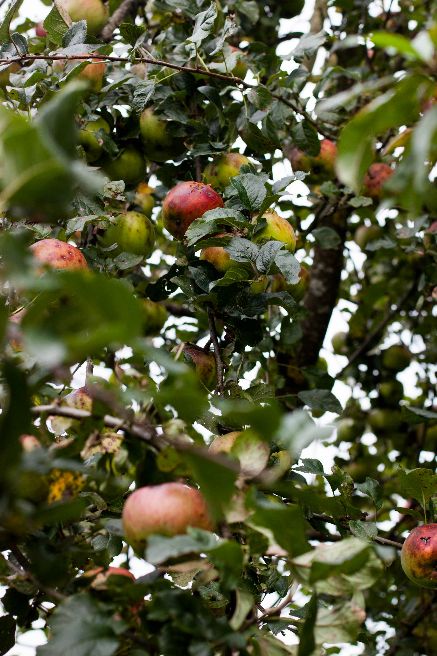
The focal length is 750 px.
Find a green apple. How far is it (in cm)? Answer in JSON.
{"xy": [130, 235], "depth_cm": 96.7}
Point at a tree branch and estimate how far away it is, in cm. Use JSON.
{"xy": [216, 351], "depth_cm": 85.4}
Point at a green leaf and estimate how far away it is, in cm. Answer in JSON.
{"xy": [321, 400], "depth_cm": 106.7}
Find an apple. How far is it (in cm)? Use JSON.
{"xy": [163, 512], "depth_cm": 59.6}
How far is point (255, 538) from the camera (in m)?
0.61
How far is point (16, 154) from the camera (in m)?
0.52
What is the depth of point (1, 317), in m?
0.54
